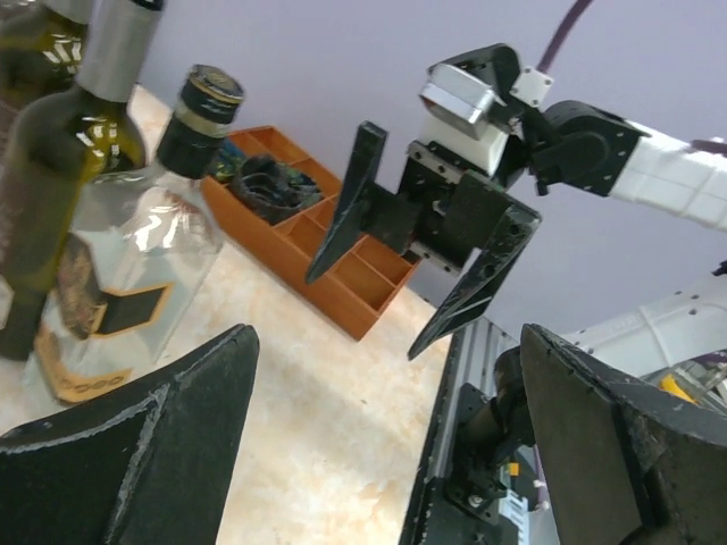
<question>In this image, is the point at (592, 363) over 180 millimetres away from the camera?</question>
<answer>nope</answer>
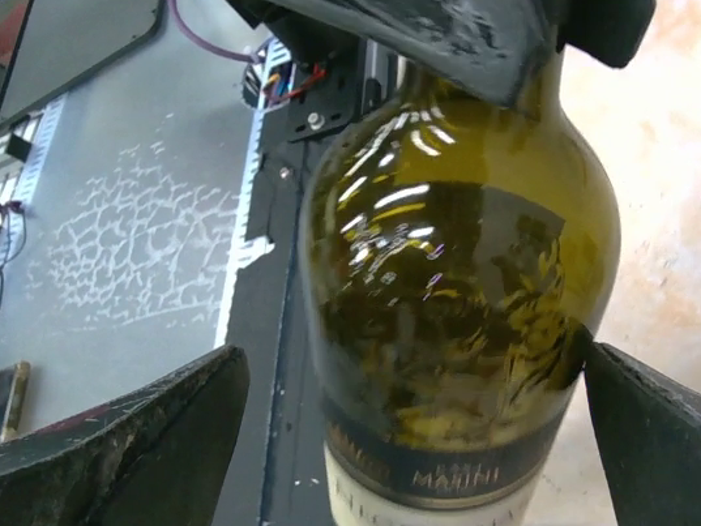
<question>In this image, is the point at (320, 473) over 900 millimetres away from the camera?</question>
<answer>nope</answer>
